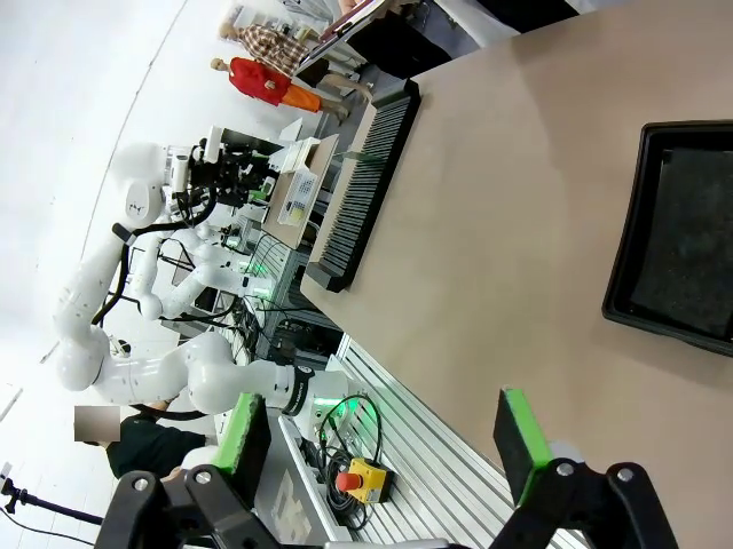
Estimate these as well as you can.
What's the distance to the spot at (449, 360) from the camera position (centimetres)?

Approximately 52.1 centimetres.

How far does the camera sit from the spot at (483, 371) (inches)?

Approximately 18.2 inches.

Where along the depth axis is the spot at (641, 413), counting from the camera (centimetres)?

Approximately 27.8 centimetres.

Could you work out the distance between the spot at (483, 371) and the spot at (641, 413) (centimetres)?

Approximately 20.6 centimetres.

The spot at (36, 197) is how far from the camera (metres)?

Approximately 3.577 metres.

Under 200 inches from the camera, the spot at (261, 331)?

Yes.

